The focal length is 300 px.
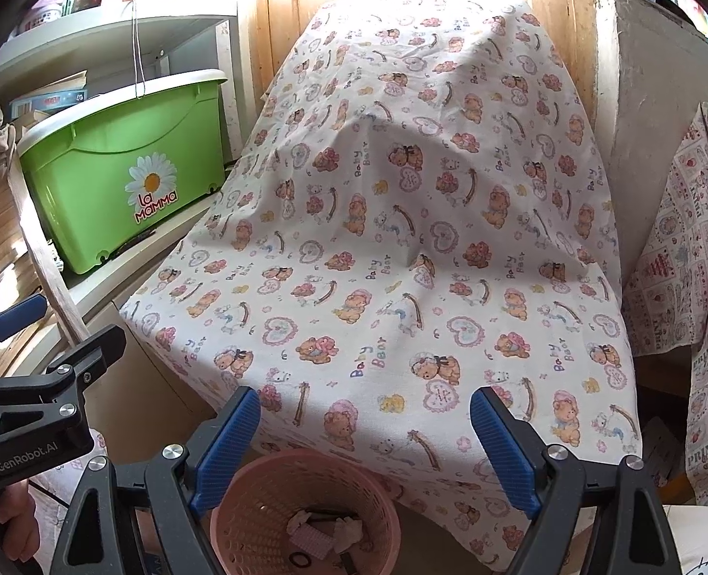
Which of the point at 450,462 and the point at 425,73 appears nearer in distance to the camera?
the point at 450,462

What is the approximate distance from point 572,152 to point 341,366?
15.73 inches

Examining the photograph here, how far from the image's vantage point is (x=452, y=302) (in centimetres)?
27.5

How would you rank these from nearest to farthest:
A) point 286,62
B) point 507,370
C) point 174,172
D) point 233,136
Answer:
1. point 507,370
2. point 286,62
3. point 174,172
4. point 233,136

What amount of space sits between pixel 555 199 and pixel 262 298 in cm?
36.8

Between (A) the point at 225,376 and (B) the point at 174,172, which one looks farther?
(B) the point at 174,172

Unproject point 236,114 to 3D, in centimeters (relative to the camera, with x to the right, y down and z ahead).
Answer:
(-29.0, -42.7, 60.8)

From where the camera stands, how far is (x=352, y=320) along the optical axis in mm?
265

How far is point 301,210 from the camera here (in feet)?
1.222

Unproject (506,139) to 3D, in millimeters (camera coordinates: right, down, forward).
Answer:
(175, -177, 287)

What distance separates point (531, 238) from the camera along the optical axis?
0.284m

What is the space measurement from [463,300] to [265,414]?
0.207 meters

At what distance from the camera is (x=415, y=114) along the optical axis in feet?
0.959

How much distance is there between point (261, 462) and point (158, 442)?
0.327 metres

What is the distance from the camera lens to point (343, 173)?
13.29 inches

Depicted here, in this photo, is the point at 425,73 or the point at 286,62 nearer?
the point at 425,73

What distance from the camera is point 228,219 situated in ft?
1.282

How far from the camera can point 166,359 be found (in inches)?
11.52

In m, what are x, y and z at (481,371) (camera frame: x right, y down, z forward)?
(0.097, 0.063, 0.207)

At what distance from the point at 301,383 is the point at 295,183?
255 millimetres

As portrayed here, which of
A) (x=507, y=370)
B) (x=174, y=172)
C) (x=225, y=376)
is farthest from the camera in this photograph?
(x=174, y=172)

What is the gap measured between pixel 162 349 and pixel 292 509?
375mm

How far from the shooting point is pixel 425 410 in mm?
185
